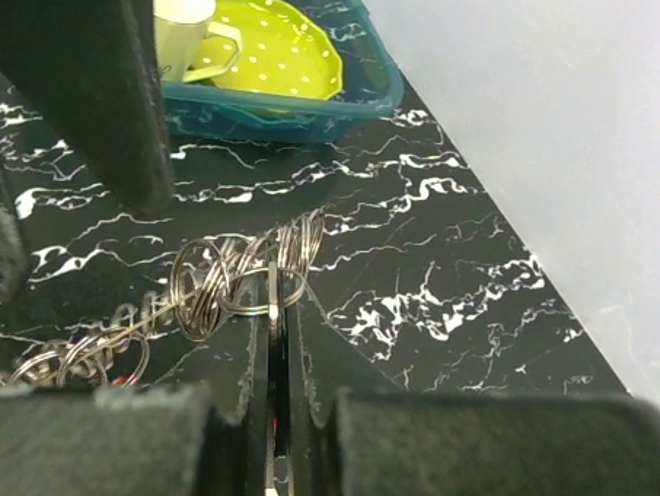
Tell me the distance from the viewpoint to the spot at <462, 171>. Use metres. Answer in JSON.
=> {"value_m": 0.727}
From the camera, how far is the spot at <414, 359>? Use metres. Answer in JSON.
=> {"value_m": 0.530}
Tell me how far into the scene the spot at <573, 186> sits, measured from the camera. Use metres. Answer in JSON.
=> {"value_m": 0.648}
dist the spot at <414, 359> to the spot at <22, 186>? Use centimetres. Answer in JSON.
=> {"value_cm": 36.5}
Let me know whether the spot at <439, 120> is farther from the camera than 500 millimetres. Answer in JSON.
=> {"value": true}
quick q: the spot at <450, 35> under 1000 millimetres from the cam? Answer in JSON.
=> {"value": true}
